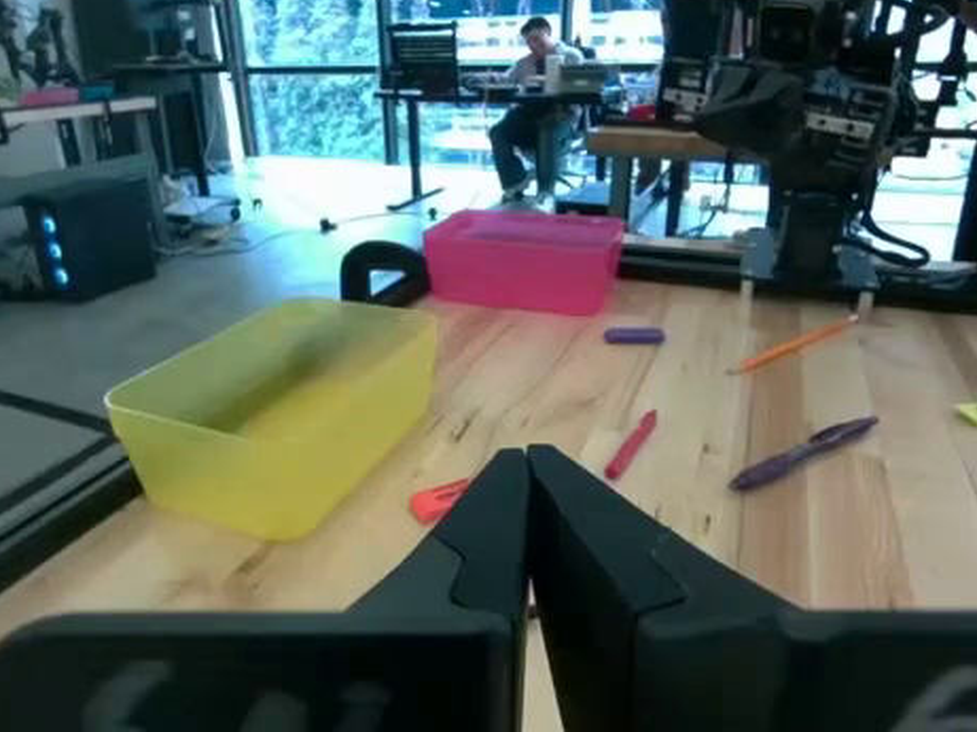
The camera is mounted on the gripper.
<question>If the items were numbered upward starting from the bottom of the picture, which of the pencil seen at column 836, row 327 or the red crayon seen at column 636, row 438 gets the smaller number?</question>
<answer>the red crayon</answer>
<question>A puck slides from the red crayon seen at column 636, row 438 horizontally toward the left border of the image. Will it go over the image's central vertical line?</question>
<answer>yes</answer>
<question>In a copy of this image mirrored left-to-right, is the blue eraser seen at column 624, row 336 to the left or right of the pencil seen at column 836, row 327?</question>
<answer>right</answer>
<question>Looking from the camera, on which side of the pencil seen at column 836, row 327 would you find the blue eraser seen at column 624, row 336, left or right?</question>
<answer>left</answer>
